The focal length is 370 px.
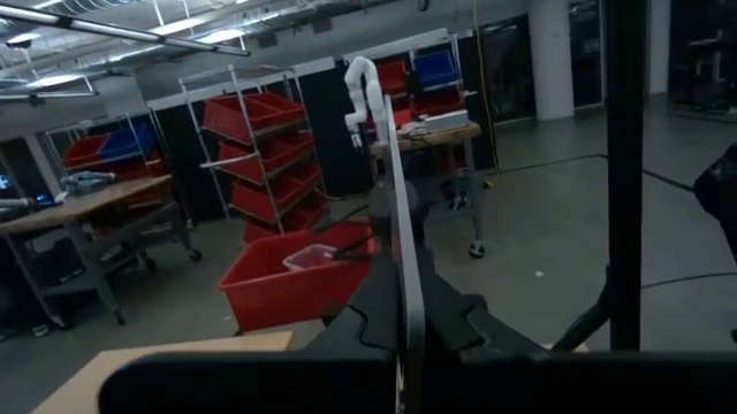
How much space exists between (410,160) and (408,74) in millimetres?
923

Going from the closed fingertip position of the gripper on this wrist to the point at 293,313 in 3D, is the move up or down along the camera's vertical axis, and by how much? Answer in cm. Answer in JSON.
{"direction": "down", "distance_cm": 34.0}

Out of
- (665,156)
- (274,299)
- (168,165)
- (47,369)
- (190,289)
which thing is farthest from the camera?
(168,165)

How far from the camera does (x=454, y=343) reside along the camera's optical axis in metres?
0.063

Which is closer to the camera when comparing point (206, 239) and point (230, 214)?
point (230, 214)

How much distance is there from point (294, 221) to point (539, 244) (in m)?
1.947

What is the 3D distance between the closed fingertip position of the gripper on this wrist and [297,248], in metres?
1.524

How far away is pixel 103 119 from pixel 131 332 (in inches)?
128.13

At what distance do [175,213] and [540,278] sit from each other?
11.258 ft

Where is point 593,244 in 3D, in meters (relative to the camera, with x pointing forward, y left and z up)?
(2.606, -1.567, -0.239)

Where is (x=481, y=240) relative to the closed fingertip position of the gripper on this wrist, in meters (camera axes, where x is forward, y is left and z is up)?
(2.704, -0.827, -0.212)

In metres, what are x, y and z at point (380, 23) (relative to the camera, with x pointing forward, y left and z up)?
(5.337, -0.137, 2.691)

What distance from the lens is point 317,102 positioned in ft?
12.451

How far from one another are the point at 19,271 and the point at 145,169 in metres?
1.710

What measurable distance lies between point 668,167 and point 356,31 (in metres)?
4.193

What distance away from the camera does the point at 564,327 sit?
1.899 m

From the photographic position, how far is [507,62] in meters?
5.866

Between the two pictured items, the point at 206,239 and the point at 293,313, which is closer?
the point at 293,313

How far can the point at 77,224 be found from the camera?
9.160ft

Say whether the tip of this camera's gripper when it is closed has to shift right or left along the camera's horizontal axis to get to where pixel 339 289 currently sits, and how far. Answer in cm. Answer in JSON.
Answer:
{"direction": "left", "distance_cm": 11.8}

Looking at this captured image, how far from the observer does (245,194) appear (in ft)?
9.547

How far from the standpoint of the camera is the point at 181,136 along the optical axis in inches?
180.19

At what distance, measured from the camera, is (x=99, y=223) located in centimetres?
333.9

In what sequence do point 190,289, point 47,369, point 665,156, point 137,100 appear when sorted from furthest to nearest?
point 137,100 → point 665,156 → point 190,289 → point 47,369

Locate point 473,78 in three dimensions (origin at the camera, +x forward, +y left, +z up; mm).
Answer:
(4313, -1193, 1530)

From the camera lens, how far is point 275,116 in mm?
3068

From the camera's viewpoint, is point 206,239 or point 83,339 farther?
point 206,239
